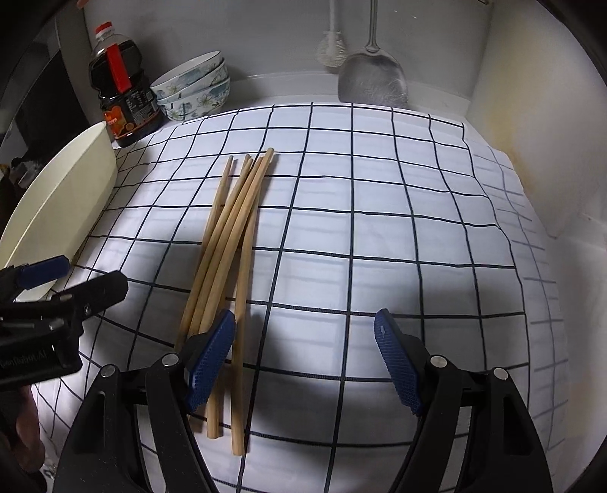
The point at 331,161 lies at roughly 20.7 centimeters from the camera.
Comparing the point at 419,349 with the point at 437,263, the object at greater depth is the point at 437,263.
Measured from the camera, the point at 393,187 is 18.4 centimeters away.
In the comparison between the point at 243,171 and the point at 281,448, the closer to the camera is the point at 281,448.
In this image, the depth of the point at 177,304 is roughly 14.0 centimeters.
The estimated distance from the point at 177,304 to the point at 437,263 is 18.2 centimeters.
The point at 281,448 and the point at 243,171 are 21.7 centimeters apart.
